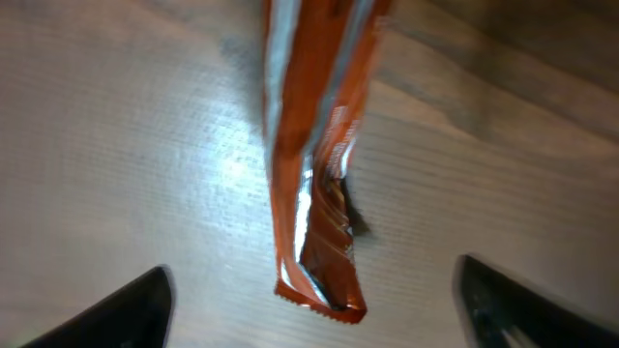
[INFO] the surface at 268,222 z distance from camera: 0.159 meters
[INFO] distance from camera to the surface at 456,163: 0.137 meters
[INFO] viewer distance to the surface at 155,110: 0.131 meters
